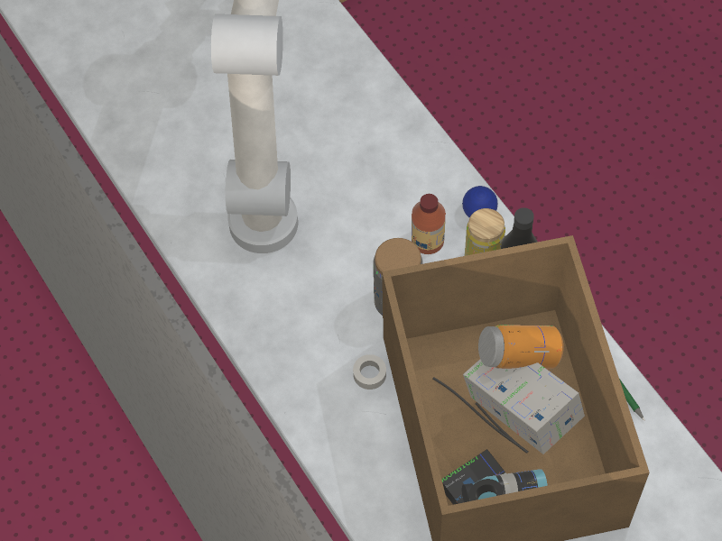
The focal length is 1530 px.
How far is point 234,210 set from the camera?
250.9 cm

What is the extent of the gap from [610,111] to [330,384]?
4.591 feet

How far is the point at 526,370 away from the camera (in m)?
2.32

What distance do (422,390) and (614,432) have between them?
0.34 m

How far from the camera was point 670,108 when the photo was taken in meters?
3.59

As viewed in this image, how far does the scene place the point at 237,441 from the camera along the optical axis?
1896 mm

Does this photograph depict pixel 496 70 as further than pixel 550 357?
Yes

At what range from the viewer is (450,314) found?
2.47 meters

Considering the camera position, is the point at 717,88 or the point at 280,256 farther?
the point at 717,88

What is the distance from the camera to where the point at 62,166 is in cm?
208.3

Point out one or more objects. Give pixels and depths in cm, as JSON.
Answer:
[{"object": "bottle", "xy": [428, 224], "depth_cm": 251.6}, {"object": "jar", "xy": [484, 232], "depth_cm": 247.0}]

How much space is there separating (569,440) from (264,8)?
0.82 m

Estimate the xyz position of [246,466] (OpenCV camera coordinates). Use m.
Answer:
(-0.145, 0.249, 1.938)

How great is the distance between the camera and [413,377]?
223.6 centimetres

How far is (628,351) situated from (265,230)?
3.414ft

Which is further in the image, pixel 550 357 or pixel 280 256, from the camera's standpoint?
pixel 280 256

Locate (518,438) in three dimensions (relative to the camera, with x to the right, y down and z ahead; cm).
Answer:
(24.9, 26.6, 241.9)

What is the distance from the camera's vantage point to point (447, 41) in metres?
3.70
